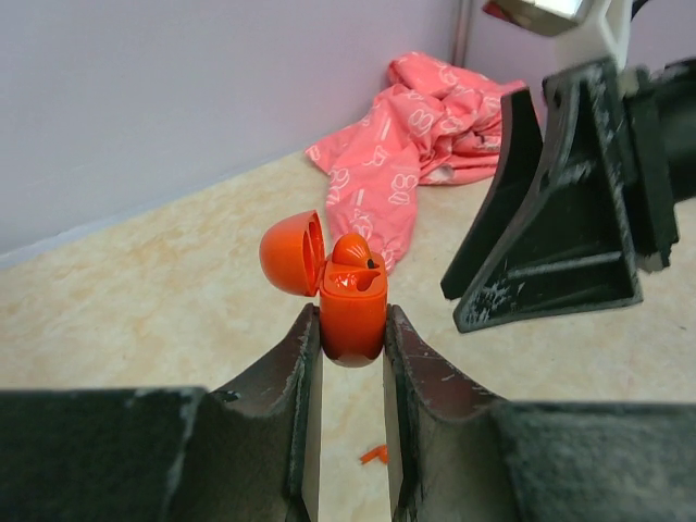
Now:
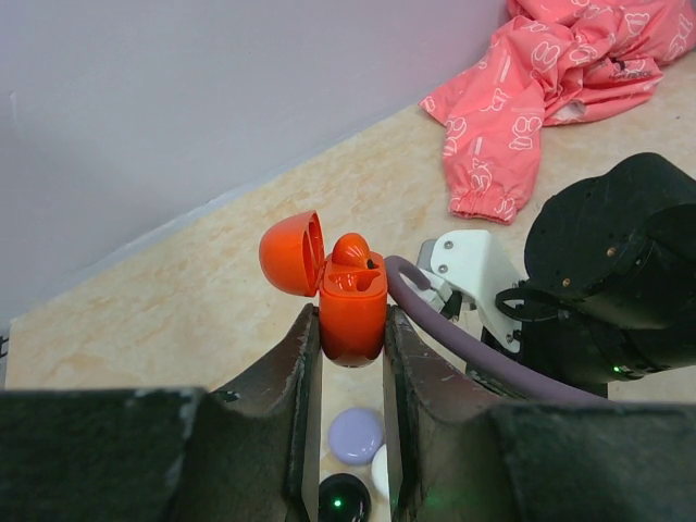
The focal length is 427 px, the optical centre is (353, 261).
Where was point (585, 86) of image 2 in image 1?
[453, 153]
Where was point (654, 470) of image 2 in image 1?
on the gripper
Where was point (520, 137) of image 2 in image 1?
[398, 192]
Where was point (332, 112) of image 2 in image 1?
[213, 150]
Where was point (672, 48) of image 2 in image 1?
hidden
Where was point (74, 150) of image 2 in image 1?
out of view
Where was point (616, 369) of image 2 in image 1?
moved
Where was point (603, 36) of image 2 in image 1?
[467, 112]
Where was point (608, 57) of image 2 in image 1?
[472, 130]
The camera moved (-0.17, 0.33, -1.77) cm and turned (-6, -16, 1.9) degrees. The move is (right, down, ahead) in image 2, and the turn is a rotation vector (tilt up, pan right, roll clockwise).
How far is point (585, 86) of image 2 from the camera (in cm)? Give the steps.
Match in image 1: (453, 153)
Lens distortion: small
Corrected for the turn = (453, 153) rotated by (6, 16, -1.9) degrees = (593, 82)
Disparity in x = 593 − 585 = 8 px, too small to triangulate
Depth by eye ≈ 62.6 cm
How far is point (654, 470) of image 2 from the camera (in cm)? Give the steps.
Match in image 1: it moves with the camera, so can't triangulate
Depth by eye ≈ 3.1 cm
